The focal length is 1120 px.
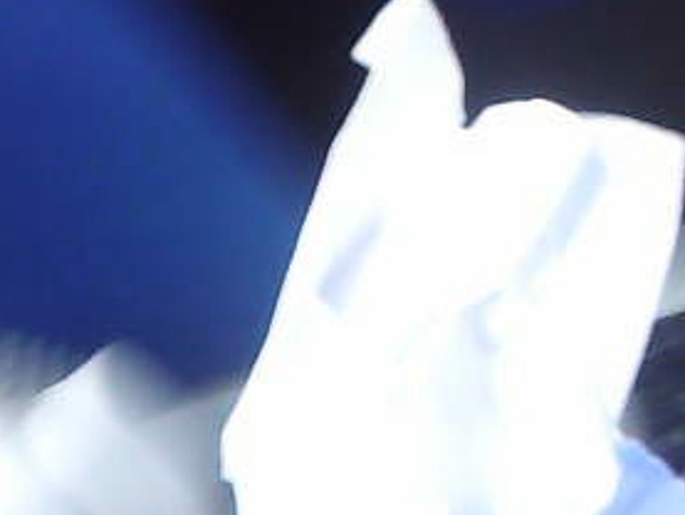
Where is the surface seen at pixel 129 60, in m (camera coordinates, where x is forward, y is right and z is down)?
(0.543, -0.101, -0.094)

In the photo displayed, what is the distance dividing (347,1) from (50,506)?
0.855 feet

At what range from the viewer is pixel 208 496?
547 mm

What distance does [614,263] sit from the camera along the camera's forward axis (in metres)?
0.129

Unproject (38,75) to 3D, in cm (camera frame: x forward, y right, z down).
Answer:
(54.7, -14.4, -8.7)

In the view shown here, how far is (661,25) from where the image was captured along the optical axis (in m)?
0.358

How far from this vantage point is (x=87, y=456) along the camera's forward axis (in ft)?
1.629

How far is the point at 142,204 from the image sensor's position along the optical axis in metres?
0.620

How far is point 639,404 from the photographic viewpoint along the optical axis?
20.47 inches

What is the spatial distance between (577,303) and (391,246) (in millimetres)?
23

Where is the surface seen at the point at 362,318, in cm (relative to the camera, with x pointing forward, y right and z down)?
(12.8, 0.2, 0.7)

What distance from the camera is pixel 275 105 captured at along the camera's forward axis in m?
0.372

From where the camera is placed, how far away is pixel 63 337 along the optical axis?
27.94 inches

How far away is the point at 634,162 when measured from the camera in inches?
5.10

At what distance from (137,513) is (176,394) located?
25.2 centimetres
